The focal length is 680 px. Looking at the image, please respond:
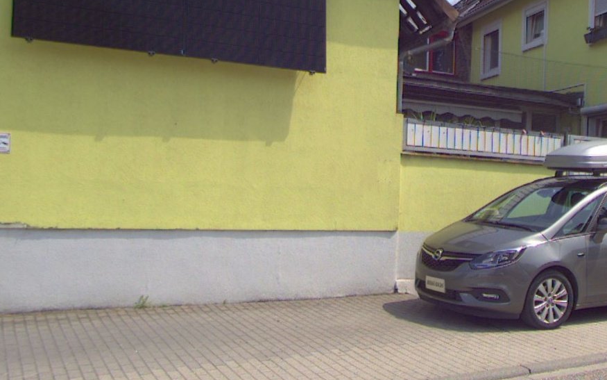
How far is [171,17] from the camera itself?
7.92 metres

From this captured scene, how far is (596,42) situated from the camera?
44.5 feet

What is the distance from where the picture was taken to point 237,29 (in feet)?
26.7

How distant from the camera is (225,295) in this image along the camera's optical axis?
839 centimetres

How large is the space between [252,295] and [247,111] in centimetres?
215

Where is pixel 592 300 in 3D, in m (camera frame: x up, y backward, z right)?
(-1.34, -8.26, 3.63)

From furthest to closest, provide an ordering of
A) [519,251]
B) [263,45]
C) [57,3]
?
[263,45] > [57,3] > [519,251]

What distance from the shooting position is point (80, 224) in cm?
784

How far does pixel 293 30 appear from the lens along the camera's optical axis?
848cm

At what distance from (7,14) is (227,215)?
122 inches

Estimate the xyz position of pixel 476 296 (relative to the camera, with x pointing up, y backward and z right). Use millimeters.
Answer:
(-1075, -7018, 1825)

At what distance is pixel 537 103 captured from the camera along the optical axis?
1476 centimetres

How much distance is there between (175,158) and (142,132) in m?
0.46

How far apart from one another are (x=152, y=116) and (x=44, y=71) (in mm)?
1186

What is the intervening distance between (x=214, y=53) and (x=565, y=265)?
15.2 ft

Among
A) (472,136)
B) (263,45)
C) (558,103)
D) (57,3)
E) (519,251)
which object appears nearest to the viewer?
(519,251)

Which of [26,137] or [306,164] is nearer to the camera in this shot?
[26,137]

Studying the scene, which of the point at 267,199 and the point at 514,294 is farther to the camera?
the point at 267,199

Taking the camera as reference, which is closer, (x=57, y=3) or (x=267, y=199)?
(x=57, y=3)

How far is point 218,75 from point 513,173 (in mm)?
4515

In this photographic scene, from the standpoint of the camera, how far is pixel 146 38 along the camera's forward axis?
7.81 metres

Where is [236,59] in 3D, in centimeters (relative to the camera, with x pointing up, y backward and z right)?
(151, -835, -79)

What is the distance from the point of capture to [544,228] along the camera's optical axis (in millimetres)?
7308
